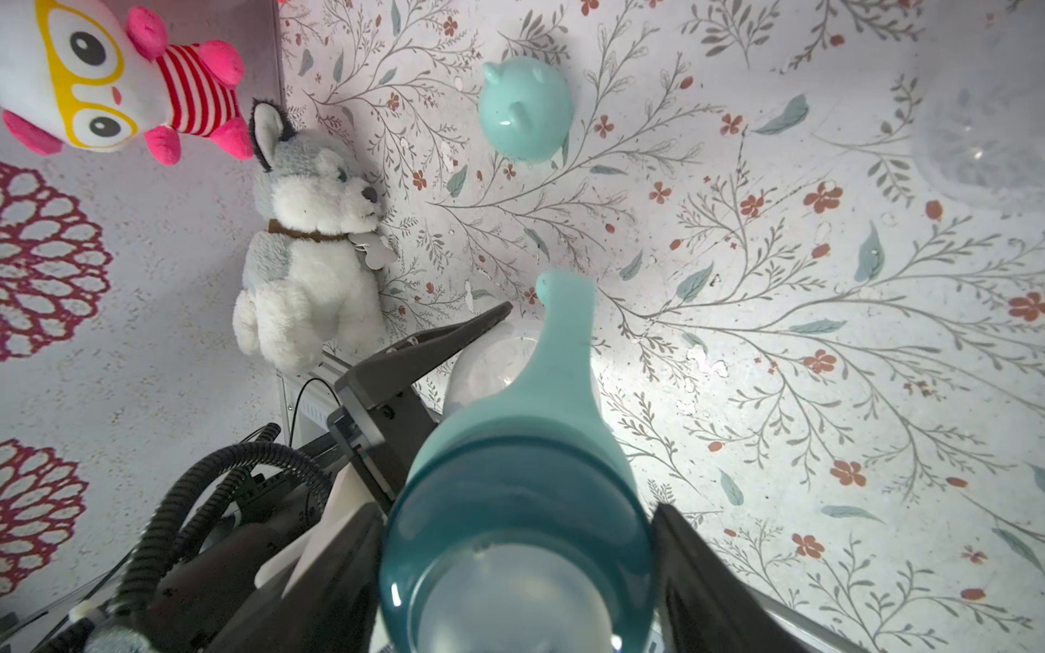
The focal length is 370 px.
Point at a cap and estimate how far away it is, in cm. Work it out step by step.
Location: (525, 106)
Edge pixels: (478, 103), (573, 115)
Size in the image = √((573 - 478)² + (115 - 103)²) = 96 px
Physical size ≈ 7.1 cm
Depth = focal length · physical size / size in the image = 370 · 7.1 / 96 = 27.4 cm
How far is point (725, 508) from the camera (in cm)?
29.1
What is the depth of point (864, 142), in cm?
20.3
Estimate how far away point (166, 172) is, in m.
0.458
